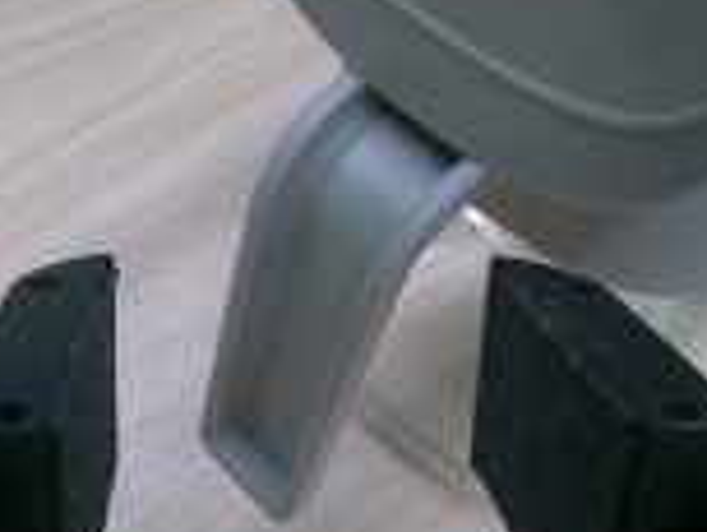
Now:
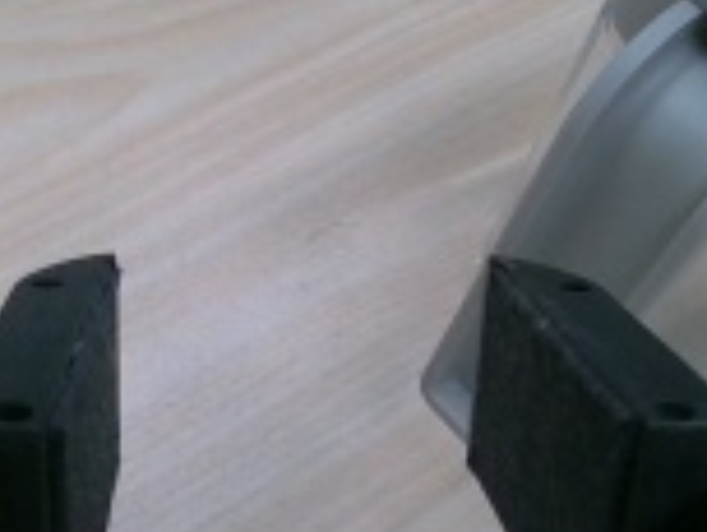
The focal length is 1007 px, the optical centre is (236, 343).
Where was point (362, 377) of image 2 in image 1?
[172, 422]
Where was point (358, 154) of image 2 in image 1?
[175, 198]
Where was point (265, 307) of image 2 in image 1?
hidden
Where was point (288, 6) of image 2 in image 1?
[111, 53]
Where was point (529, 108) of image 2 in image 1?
hidden
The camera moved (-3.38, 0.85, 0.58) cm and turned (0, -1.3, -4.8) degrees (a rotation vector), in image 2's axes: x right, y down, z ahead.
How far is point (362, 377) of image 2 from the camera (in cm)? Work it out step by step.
Same point in image 1: (172, 422)
Lens distortion: small
Without the rotation = (172, 422) rotated by (0, 1.3, 4.8) degrees = (189, 417)
Parallax in x = 189 - 362 = -173 px
Pixels from centre = 189 - 236 = -47 px
Depth = (focal length * move right - pixels from centre * move ahead) / parallax = (1007 * (-3.38) - (-47) * 0.58) / (-173) = (-3403.66 - (-27.26)) / (-173) = -3376.4 / (-173) = 19.5 cm
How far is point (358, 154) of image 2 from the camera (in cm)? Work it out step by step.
Same point in image 1: (175, 198)
Lens distortion: small
Without the rotation = (175, 198) rotated by (0, 1.3, 4.8) degrees = (210, 195)
Parallax in x = 210 - 358 = -148 px
Pixels from centre = 210 - 236 = -26 px
Depth = (focal length * move right - pixels from centre * move ahead) / parallax = (1007 * (-3.38) - (-26) * 0.58) / (-148) = (-3403.66 - (-15.08)) / (-148) = -3388.58 / (-148) = 22.9 cm
